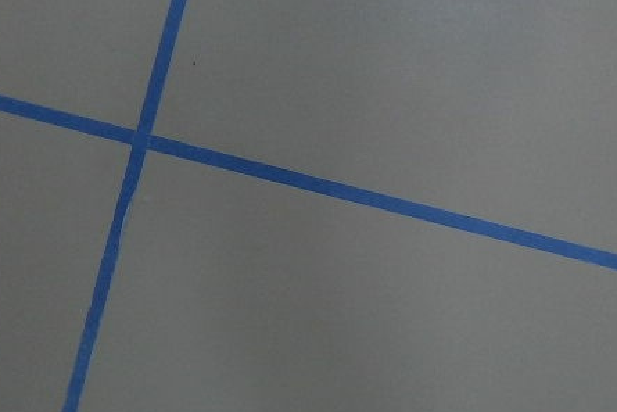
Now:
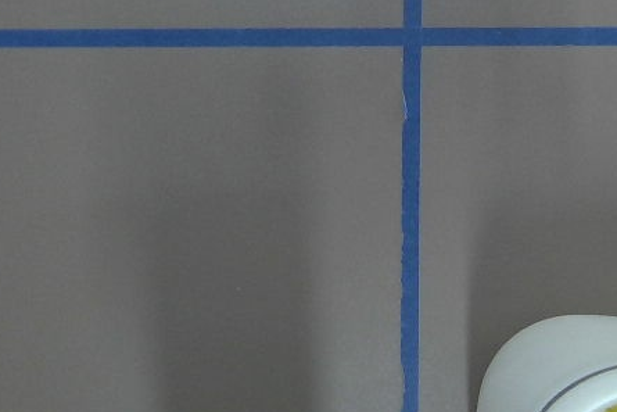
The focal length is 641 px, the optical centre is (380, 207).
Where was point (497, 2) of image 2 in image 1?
out of view
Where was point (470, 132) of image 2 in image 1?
out of view
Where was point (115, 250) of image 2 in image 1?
[443, 402]
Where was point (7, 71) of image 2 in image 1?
[391, 232]
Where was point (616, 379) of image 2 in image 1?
out of view
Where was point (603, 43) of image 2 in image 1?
out of view
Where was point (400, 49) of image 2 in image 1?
out of view
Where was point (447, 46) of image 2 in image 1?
out of view
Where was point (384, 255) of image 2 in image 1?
out of view
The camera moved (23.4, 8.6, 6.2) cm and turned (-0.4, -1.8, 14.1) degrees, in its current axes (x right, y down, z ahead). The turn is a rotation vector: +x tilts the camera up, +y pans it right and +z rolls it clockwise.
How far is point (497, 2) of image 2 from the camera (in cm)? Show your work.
In image 1: out of view, so can't triangulate
Depth by eye ≈ 35.3 cm
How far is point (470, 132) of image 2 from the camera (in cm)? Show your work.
In image 1: out of view, so can't triangulate
Depth by eye ≈ 35.5 cm
